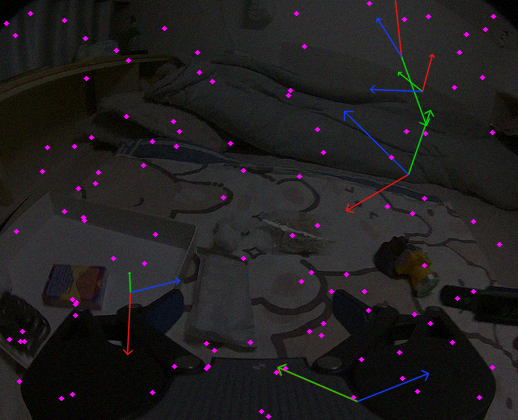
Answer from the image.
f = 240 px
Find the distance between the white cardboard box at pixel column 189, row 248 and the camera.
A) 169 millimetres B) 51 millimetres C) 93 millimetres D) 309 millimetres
D)
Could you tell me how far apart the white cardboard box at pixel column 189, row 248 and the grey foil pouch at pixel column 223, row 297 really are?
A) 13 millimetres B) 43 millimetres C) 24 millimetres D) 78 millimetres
D)
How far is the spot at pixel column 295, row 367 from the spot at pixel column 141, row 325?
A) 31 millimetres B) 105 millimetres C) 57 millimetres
C)
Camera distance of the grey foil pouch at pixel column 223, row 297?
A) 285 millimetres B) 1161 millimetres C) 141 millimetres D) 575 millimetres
A)
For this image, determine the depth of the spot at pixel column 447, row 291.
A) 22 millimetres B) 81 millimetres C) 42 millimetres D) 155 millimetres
D)
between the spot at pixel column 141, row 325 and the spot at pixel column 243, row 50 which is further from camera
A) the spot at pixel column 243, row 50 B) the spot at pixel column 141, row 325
A)
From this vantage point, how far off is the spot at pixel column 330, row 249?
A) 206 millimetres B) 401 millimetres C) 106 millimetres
B)
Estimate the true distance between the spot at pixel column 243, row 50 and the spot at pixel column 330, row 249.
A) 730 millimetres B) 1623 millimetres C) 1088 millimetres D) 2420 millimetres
C)
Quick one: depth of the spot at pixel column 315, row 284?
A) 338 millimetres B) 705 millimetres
A)
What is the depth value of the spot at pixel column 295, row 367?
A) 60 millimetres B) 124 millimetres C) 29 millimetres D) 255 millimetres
A)
